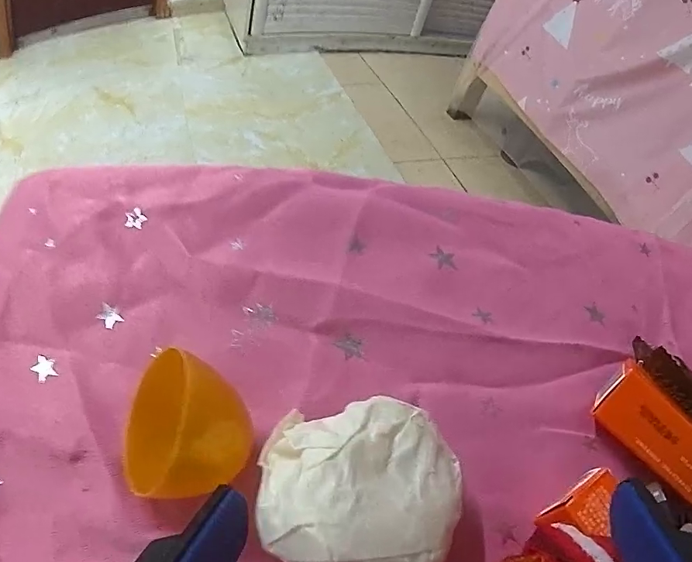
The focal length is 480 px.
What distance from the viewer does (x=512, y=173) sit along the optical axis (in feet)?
5.160

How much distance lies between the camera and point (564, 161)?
1.284 m

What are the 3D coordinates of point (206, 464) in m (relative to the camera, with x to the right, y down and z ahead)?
(-0.038, 0.046, 0.115)

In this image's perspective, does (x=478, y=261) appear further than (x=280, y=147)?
No

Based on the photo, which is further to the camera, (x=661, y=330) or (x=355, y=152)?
(x=355, y=152)

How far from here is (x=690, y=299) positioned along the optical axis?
8.82 inches

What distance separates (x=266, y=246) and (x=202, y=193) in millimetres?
43

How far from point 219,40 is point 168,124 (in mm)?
676

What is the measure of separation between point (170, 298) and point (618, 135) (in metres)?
1.294

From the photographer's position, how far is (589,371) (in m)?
0.180

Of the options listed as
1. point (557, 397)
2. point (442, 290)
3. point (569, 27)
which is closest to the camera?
point (557, 397)

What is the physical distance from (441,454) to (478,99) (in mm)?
1785

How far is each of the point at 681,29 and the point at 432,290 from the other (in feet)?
4.125

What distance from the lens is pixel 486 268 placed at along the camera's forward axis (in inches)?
8.05

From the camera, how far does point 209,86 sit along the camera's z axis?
1615 millimetres

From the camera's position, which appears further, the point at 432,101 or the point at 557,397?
the point at 432,101

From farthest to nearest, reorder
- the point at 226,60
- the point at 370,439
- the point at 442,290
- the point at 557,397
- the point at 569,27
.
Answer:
the point at 226,60, the point at 569,27, the point at 442,290, the point at 557,397, the point at 370,439

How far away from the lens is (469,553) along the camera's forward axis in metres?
0.128

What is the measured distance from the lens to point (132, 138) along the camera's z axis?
54.52 inches

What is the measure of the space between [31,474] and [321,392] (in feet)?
0.345

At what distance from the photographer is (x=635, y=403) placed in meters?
0.145

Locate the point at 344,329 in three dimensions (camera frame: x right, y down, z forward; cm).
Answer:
(-0.1, 1.8, 17.3)

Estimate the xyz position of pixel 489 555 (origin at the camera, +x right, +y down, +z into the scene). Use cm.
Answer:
(4.4, 8.7, 12.8)
